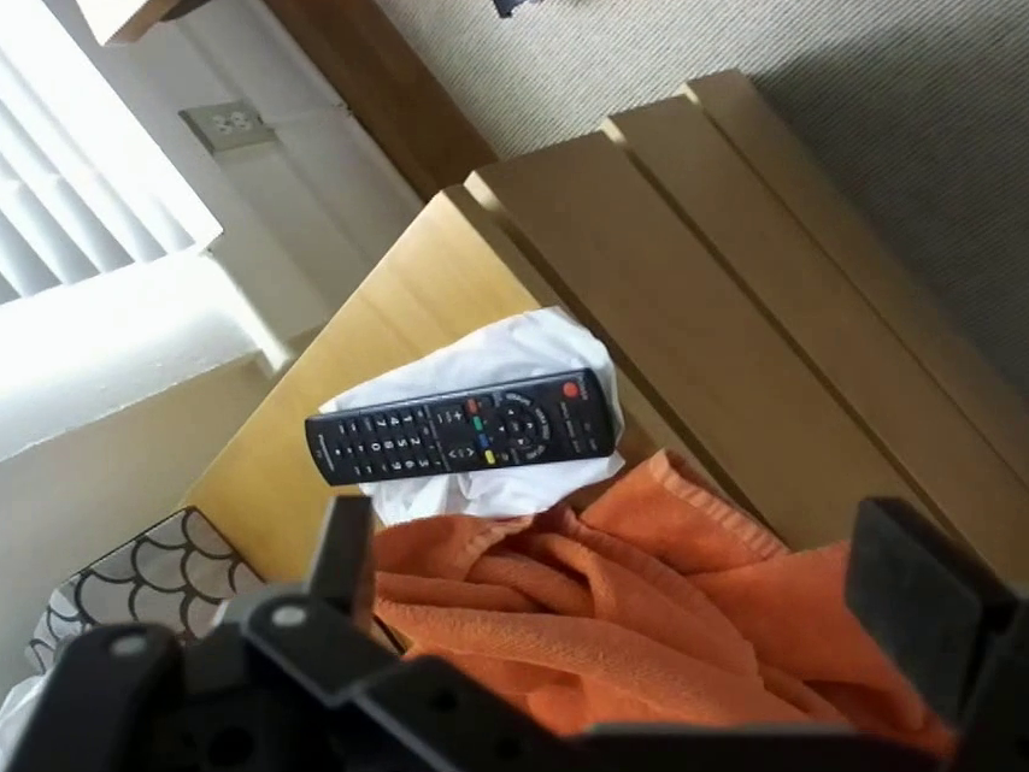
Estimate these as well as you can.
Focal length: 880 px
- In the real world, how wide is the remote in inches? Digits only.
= 2.0
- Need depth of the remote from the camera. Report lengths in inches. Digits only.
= 20.2
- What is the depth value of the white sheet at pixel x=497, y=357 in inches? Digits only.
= 19.6
